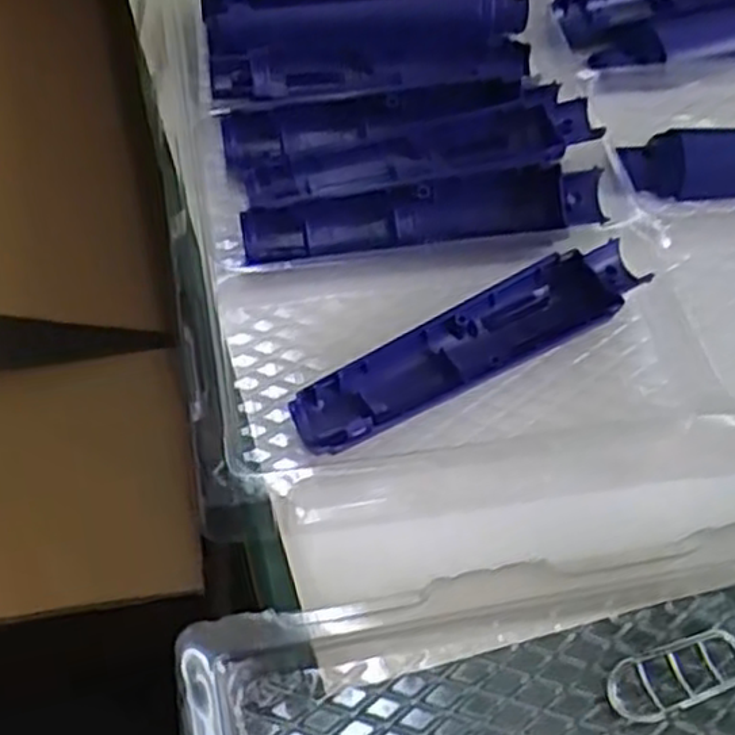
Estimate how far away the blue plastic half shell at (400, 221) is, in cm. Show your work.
Edges: (240, 234), (598, 190)
Real size ≈ 16.9 cm
Size in the image = √((598 − 240)² + (234 − 190)²) = 361 px
Focal length ≈ 900 px
Depth = focal length × real size / size in the image = 900 × 16.9 / 361 = 42.1 cm
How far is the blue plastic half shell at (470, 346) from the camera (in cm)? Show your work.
Edges: (297, 428), (625, 264)
Real size ≈ 15.9 cm
Size in the image = √((625 − 297)² + (428 − 264)²) = 367 px
Depth = focal length × real size / size in the image = 900 × 15.9 / 367 = 39.0 cm
